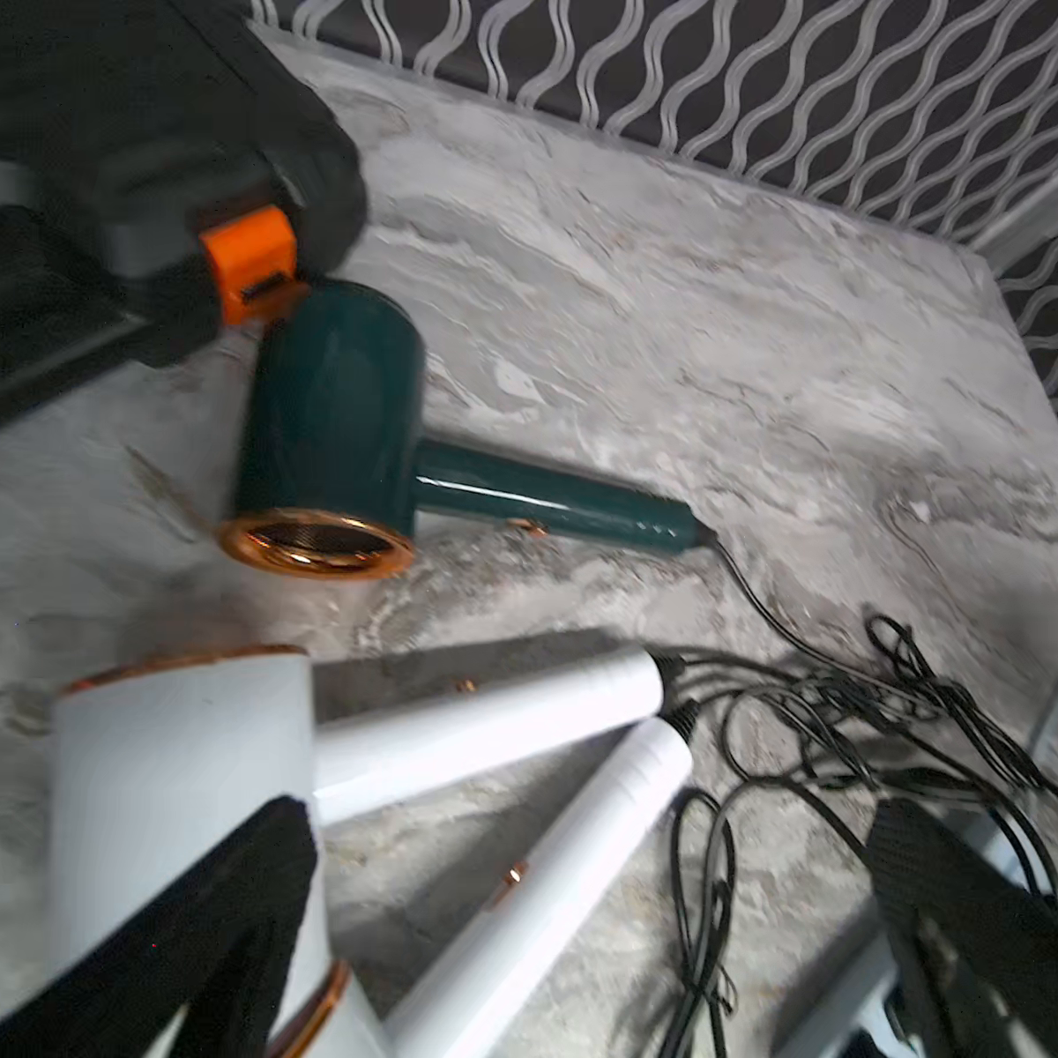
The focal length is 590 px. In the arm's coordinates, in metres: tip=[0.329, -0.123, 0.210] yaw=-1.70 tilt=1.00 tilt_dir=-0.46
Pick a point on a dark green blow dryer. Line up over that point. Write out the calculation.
Dark green blow dryer: at (328, 430)
Spot straight below the gripper: (391, 817)
Error right in the picture ≈ -0.054 m
Error up in the picture ≈ 0.127 m
Picture right, in the arm's axes = (cos(yaw), sin(yaw)) = (cos(-1.70), sin(-1.70)) = (-0.129, -0.992)
Picture up, in the arm's axes = (-sin(yaw), cos(yaw)) = (0.992, -0.129)
Move = error right × picture right + error up × picture up = -0.054 × (-0.129, -0.992) + 0.127 × (0.992, -0.129) = (0.133, 0.037) m
New position = tip + move = (0.329, -0.123) + (0.133, 0.037) = (0.462, -0.086) m
Length of the move = √(0.133² + 0.037²) = 0.138 m
Already lined up (within 0.02 m)? 0.138 ≥ 0.02, so no
